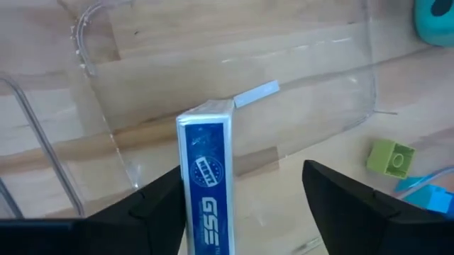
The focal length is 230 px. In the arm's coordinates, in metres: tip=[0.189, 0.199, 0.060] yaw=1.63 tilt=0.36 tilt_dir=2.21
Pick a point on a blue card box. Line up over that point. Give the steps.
Blue card box: at (207, 176)
Going straight down, the gripper lands at: (214, 140)
Error right in the image: about -0.025 m
Error up in the image: about 0.007 m (measured in the arm's xy plane; from this camera angle, the point appears below the landing spot)
Image right, in the arm's axes = (cos(yaw), sin(yaw)) = (cos(1.63), sin(1.63)) = (-0.059, 0.998)
Image up, in the arm's axes = (-sin(yaw), cos(yaw)) = (-0.998, -0.059)
Move = error right * image right + error up * image up = -0.025 * (-0.059, 0.998) + 0.007 * (-0.998, -0.059) = (-0.006, -0.025) m
Goal = tip + move = (0.189, 0.199) + (-0.006, -0.025) = (0.183, 0.174) m
Length of the move = sqrt((-0.006)^2 + (-0.025)^2) = 0.026 m
Lined up to begin with (within 0.02 m)? 0.026 >= 0.02, so no
